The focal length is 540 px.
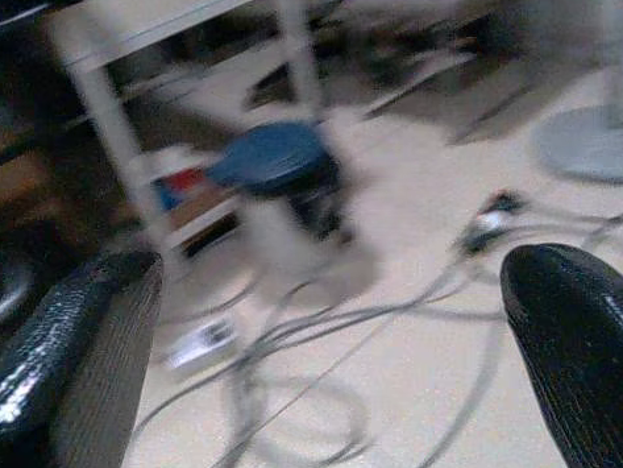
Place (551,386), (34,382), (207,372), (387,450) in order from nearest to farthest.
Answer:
(34,382), (551,386), (387,450), (207,372)

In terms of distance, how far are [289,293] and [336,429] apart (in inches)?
14.56

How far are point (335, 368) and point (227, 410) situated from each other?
8.84 inches

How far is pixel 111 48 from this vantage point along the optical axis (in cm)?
105.9

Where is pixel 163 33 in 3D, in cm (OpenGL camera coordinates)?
(-31.4, 42.6, -111.4)

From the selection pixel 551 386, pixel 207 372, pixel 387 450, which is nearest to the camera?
pixel 551 386

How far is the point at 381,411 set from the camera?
96.9cm

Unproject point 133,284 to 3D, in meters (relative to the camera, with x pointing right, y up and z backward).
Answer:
(-0.026, -0.007, -0.078)

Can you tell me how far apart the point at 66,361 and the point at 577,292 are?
0.236ft

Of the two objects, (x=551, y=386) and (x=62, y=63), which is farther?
(x=62, y=63)

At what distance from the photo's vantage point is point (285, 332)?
1.164 meters

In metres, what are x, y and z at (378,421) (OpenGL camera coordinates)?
(0.118, -0.329, -0.958)

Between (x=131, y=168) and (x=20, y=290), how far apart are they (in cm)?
34.8

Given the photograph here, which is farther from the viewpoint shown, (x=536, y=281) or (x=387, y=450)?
(x=387, y=450)

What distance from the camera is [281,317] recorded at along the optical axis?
119.9 cm

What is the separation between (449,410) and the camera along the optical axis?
3.098 feet

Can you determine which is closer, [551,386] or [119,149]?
[551,386]

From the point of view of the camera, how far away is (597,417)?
0.076 meters

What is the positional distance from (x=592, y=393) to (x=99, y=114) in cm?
112.5

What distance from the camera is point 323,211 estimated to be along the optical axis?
45.90 inches

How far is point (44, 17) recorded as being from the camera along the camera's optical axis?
3.149ft

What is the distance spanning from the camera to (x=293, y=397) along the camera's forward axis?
103.2 cm

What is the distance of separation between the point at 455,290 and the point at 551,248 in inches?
42.77
